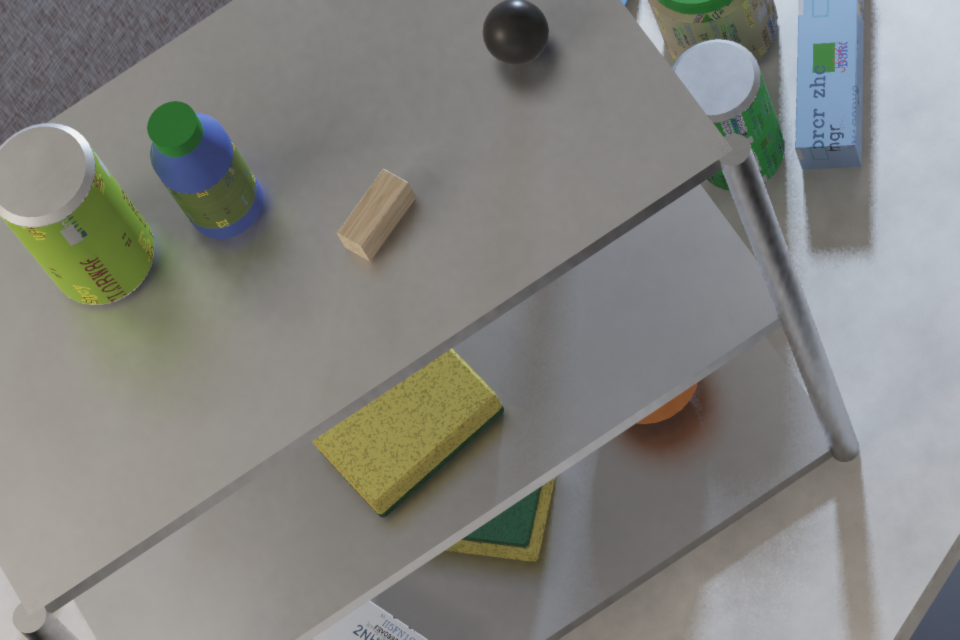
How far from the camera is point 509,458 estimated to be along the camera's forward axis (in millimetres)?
2356

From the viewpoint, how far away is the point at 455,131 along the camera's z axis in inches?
86.16

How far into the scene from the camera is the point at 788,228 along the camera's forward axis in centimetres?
265.3

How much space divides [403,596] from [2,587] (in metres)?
0.31

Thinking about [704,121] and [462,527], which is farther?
[462,527]

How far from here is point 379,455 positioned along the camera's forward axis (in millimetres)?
2349

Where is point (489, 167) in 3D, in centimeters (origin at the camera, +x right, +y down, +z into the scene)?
(0.6, -9.1, 217.4)

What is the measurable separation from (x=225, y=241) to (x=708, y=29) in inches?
22.56

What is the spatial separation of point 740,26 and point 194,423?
67.5 centimetres

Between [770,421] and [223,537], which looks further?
[770,421]

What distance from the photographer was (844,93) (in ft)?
8.68

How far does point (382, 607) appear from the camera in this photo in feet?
8.51

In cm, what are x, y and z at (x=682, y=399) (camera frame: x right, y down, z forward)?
(14.2, 5.6, 256.1)

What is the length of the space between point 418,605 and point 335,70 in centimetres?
51.0

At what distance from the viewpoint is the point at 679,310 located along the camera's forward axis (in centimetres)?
237.0

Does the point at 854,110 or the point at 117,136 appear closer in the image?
the point at 117,136

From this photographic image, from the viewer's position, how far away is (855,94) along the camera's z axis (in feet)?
8.68
